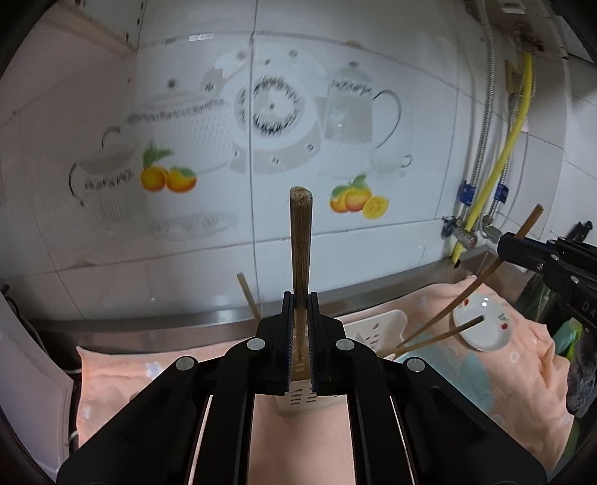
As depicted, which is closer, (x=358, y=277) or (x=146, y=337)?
(x=146, y=337)

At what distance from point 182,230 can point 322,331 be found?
222 millimetres

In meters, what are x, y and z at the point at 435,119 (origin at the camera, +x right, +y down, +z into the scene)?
(0.209, -0.188, 0.274)

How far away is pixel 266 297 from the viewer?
34.1 cm

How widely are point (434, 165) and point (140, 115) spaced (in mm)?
413

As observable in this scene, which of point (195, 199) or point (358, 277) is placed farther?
point (358, 277)

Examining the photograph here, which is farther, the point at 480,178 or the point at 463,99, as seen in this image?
the point at 480,178

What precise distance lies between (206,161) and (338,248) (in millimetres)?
218

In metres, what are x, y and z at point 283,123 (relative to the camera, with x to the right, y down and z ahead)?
(-0.019, -0.125, 0.223)

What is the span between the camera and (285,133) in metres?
0.23

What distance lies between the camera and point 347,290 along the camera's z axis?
37.7 cm

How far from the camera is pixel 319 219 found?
30.1cm

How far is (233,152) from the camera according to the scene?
0.730 ft

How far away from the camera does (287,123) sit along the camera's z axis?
8.83 inches

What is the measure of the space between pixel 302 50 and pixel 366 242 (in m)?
0.28

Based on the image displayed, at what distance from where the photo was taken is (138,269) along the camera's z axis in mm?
248

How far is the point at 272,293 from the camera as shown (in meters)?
0.34

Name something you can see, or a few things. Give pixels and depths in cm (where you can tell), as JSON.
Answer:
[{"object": "small white plate", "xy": [481, 324]}, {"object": "white slotted caddy", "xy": [377, 328], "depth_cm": 30.6}, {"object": "wooden chopstick", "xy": [300, 231]}, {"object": "peach towel", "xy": [119, 373]}]
